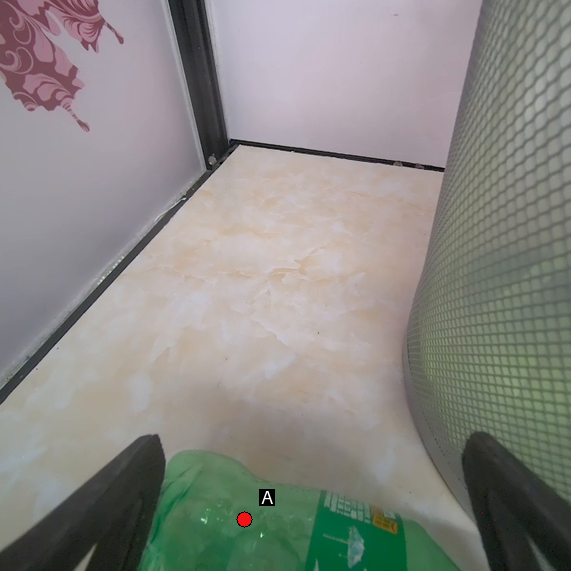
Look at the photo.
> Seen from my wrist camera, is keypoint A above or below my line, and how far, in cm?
Down: 3.3 cm.
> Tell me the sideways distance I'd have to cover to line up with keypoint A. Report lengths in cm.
Left: 2.2 cm.
